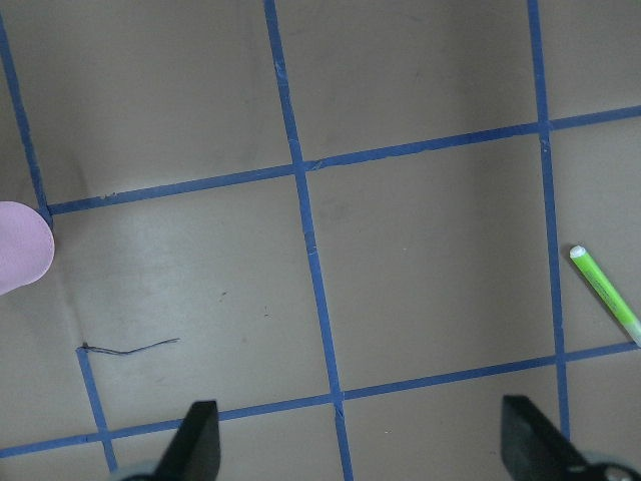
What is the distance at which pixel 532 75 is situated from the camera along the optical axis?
1.438 feet

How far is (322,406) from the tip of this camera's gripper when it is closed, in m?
0.349

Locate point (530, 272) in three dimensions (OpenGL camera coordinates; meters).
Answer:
(0.210, -0.032, -0.471)

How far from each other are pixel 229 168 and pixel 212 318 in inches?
5.91

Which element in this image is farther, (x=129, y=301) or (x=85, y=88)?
(x=129, y=301)

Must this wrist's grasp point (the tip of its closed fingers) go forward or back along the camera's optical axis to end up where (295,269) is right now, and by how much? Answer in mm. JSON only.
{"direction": "forward", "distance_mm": 303}

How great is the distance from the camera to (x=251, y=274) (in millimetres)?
462

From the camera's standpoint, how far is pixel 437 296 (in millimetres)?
472

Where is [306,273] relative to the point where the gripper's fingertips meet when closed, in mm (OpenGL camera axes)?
(-27, 25, -304)

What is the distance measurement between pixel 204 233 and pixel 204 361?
0.132m

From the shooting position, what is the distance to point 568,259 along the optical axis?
47.0cm

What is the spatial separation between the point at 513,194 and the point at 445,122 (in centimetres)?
9.8

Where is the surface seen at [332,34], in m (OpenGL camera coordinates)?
(0.009, 0.188, -0.426)

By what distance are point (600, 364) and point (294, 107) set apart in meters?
0.413

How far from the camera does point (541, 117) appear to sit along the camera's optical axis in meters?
0.445

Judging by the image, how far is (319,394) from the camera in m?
0.486

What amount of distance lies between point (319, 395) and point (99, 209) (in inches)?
11.31

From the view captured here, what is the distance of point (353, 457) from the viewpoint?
50.0 cm

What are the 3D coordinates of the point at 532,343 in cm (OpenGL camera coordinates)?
(21.8, -10.7, -48.5)

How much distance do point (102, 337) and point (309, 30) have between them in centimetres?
35.9

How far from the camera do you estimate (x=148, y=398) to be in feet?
1.578

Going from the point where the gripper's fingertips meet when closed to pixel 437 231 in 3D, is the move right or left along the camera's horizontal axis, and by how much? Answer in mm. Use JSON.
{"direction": "right", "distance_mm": 102}

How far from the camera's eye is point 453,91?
17.27 inches

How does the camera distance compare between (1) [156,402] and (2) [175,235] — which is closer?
(2) [175,235]

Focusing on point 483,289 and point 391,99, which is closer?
point 391,99
